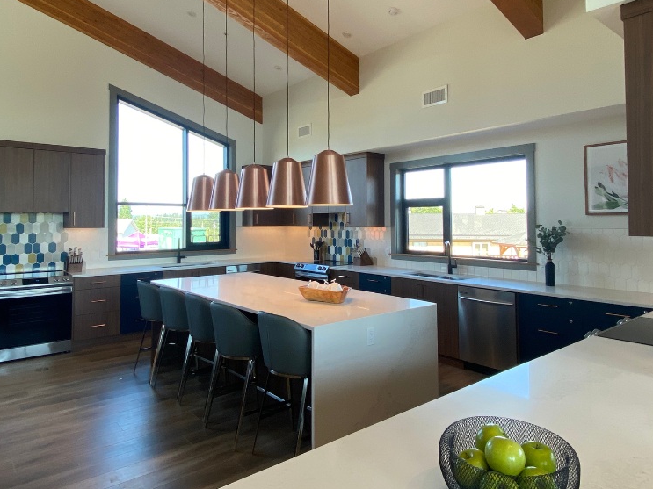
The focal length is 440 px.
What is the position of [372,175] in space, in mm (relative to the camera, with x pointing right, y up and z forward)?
(587, 894, 5710)

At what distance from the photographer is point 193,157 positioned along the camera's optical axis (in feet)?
21.8

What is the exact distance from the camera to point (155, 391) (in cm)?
380

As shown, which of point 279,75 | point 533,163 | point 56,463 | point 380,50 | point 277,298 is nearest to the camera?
point 56,463

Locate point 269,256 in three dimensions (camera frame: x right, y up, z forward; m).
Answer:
(-0.97, -0.21, 7.49)

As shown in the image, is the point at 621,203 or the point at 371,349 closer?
the point at 371,349

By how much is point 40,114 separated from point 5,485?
430cm

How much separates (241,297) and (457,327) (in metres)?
2.26

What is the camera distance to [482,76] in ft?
14.3

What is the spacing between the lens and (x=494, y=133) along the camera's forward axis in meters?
4.60

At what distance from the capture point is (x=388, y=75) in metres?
5.31

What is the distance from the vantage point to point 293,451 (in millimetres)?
2819

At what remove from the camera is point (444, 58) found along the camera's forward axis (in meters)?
4.68

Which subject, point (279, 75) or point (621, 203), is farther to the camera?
point (279, 75)

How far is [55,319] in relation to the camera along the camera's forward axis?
482 cm

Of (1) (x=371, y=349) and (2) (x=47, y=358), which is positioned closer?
(1) (x=371, y=349)

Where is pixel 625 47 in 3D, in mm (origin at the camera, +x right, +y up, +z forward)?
(1136, 749, 1696)

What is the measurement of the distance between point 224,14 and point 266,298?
3662 mm

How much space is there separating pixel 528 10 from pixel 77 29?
5.13 metres

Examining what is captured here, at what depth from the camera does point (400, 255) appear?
5.74m

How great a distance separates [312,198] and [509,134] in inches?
103

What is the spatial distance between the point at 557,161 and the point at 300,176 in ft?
8.42

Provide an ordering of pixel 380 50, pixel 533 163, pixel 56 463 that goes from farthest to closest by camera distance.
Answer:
pixel 380 50, pixel 533 163, pixel 56 463
